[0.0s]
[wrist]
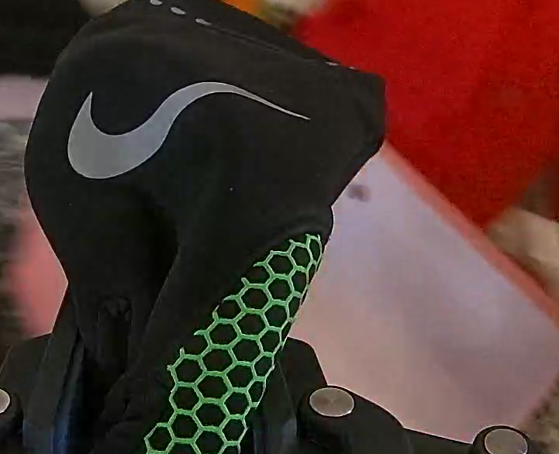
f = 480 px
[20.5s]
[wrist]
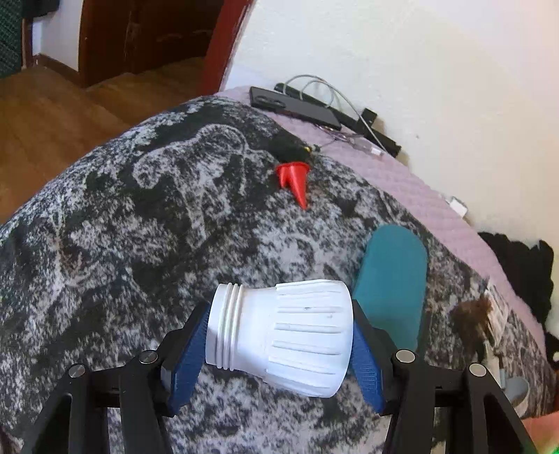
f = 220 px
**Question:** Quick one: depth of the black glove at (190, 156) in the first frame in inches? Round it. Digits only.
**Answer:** 4

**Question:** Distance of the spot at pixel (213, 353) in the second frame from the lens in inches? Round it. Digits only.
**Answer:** 4

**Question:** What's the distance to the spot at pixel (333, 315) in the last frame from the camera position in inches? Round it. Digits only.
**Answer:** 4

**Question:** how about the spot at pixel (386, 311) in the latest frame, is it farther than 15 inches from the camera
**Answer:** No.

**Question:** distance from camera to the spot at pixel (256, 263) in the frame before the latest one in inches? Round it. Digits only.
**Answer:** 4

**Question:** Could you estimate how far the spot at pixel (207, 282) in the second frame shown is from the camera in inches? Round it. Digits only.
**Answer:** 6

